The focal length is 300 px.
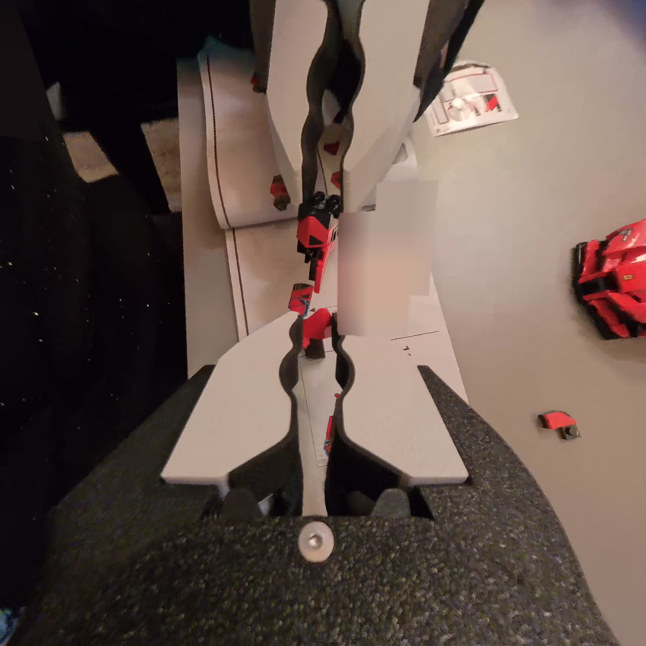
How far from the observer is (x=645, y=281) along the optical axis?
16.7cm

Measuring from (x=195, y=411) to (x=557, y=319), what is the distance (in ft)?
0.69

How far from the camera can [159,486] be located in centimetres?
6.0

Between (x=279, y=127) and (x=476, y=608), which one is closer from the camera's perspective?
(x=476, y=608)

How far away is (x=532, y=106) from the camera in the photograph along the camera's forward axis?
229mm

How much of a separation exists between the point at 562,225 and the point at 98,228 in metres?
0.34

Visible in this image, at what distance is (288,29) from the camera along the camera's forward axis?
0.452ft

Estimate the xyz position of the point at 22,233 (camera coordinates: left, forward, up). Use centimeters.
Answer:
(18.5, 18.6, 5.4)

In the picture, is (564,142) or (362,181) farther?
(564,142)

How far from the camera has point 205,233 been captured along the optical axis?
0.20 m

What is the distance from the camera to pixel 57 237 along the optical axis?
0.676ft

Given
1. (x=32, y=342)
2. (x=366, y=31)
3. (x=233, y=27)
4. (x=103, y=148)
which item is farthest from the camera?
(x=103, y=148)

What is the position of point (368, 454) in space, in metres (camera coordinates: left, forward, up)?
(-0.010, 0.067, -0.030)

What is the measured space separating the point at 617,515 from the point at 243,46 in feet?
1.26

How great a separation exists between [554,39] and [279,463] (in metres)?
0.36

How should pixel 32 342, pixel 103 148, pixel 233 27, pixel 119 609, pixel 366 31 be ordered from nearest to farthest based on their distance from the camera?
1. pixel 119 609
2. pixel 366 31
3. pixel 32 342
4. pixel 233 27
5. pixel 103 148

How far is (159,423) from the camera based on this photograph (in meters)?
0.07

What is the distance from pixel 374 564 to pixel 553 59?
0.35 m

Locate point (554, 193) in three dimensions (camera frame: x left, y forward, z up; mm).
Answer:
(-158, 209, 87)

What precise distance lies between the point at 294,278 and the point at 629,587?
24.2cm

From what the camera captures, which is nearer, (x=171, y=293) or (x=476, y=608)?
(x=476, y=608)

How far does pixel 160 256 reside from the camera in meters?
0.27

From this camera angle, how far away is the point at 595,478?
0.528ft
